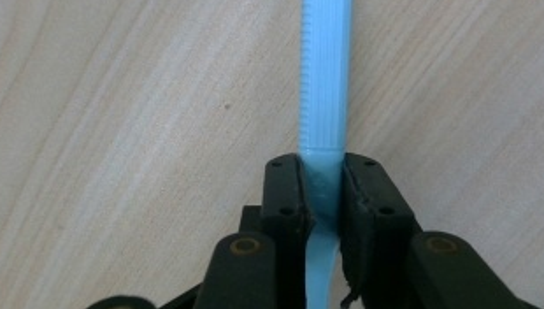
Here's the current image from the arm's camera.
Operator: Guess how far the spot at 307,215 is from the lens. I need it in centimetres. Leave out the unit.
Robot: 7.6
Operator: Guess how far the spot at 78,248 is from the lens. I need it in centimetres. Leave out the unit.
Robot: 14.0
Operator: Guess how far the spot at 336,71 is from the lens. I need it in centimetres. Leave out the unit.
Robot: 8.6
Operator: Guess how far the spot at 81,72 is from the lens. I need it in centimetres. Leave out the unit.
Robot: 12.7
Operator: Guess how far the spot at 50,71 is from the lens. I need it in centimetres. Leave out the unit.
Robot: 12.9
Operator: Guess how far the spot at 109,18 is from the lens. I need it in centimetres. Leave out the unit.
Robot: 12.3
